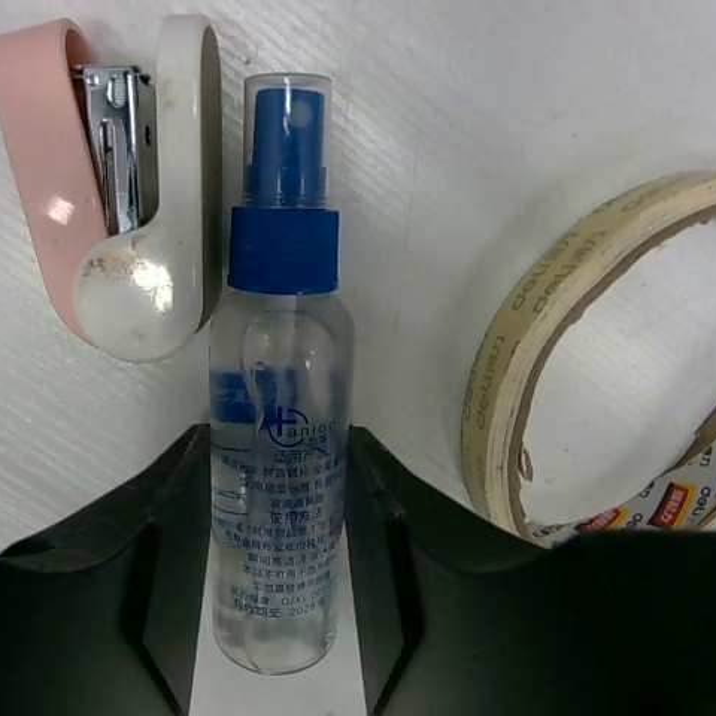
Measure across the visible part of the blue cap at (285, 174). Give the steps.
Real size ≈ 4.3 cm
Endpoints: (282, 294), (288, 75)
Apparent size = √((288 − 282)² + (294 − 75)²) = 219 px
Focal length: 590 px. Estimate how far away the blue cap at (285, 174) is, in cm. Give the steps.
Distance from the camera = focal length × real size ÷ apparent size = 590 × 4.3 ÷ 219 = 11.6 cm
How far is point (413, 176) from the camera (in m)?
0.133
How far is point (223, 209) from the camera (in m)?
0.133
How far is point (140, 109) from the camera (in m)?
0.111
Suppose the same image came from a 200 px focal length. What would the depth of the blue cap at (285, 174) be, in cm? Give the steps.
Distance from the camera = focal length × real size ÷ apparent size = 200 × 4.3 ÷ 219 = 3.9 cm
